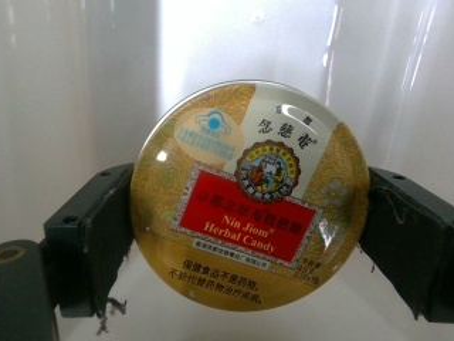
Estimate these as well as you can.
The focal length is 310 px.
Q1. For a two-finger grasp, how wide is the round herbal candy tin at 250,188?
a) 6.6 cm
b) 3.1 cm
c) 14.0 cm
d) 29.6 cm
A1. a) 6.6 cm

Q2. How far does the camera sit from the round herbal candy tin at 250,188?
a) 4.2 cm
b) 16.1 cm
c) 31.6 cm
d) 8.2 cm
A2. d) 8.2 cm

